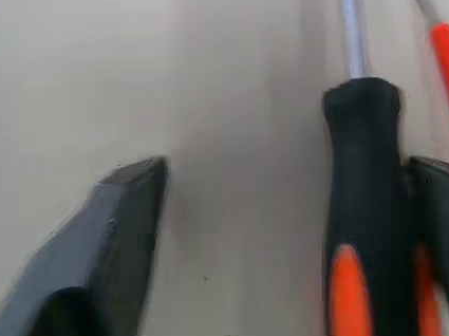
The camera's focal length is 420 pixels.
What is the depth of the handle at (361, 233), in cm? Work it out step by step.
Real size ≈ 1.9 cm
Endpoints: (325, 236), (414, 231)
Size in the image = √((414 - 325)² + (236 - 231)²) = 89 px
Distance from the camera = focal length · real size / size in the image = 420 · 1.9 / 89 = 9.0 cm
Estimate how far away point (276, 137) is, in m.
0.109
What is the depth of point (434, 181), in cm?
9.2
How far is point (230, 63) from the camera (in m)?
0.112
